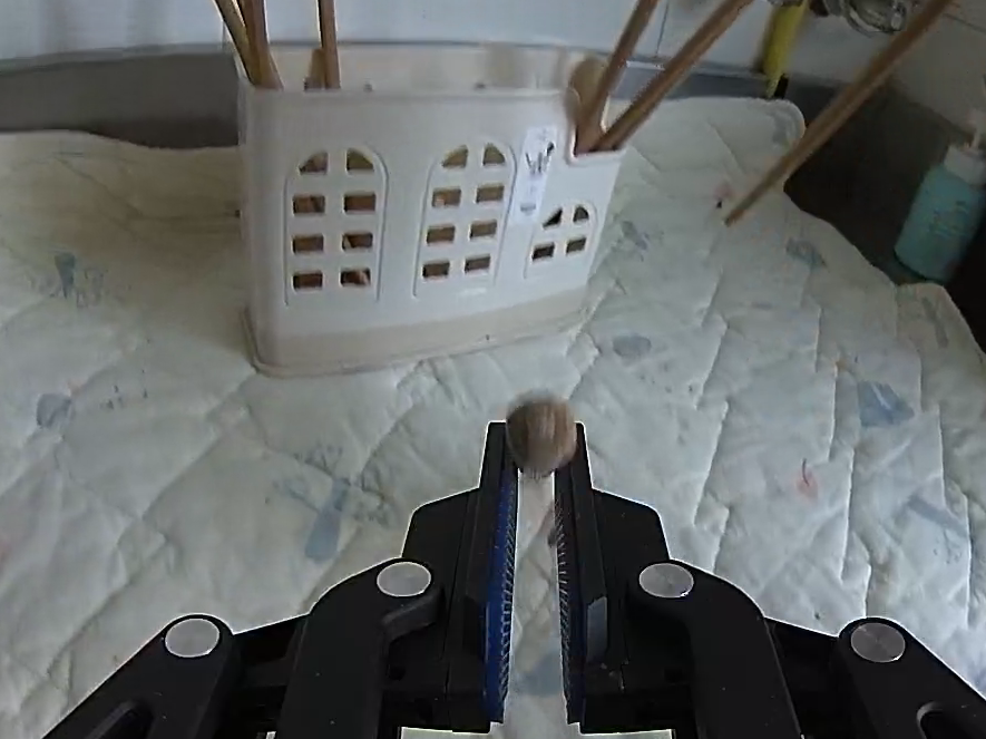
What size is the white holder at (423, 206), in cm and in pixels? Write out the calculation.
Actual span ≈ 16.0 cm
Edges: (428, 46), (438, 355)
Apparent span = sqrt((438 - 428)^2 + (355 - 46)^2) = 309 px
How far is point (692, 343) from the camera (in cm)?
40.5
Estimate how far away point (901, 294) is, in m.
0.488
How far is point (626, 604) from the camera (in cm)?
7.2
